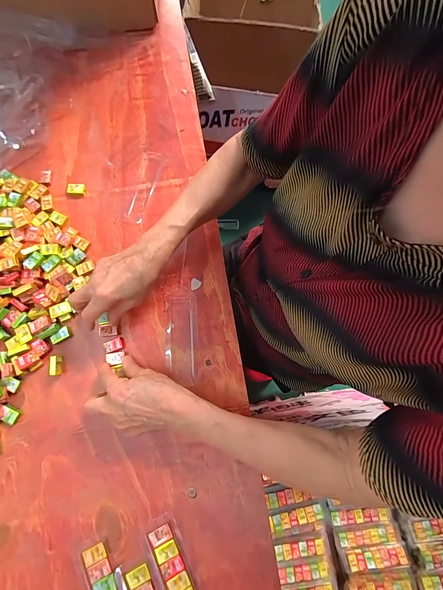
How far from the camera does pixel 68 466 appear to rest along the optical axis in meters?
0.345

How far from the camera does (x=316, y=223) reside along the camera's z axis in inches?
11.43

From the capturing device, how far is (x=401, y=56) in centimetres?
17.3

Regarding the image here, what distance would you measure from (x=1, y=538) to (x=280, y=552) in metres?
0.507

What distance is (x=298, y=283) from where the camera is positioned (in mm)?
312

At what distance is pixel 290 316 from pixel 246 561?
0.294 meters

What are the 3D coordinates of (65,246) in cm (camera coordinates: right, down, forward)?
(-23.5, -7.3, 40.6)

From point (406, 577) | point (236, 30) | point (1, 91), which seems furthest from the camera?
point (236, 30)

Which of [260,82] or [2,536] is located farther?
[260,82]

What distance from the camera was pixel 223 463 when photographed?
34.9cm

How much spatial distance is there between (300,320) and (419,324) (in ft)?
0.435

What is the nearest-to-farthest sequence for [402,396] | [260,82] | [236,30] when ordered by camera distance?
[402,396]
[236,30]
[260,82]

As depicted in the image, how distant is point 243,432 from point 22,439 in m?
0.294

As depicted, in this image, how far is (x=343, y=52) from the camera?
20.5 cm

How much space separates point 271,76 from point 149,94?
2.544 ft

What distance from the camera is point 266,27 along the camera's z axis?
36.64 inches

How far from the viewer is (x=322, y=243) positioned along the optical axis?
0.288 meters

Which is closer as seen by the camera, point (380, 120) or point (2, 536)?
point (380, 120)

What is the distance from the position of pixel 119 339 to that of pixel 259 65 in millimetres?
1147

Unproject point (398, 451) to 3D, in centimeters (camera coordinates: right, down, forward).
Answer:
(14.8, 13.1, 22.5)

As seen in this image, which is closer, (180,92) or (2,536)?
(2,536)

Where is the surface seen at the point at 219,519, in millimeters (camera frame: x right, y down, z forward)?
(-2, 280, 334)

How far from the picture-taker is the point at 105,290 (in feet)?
1.022
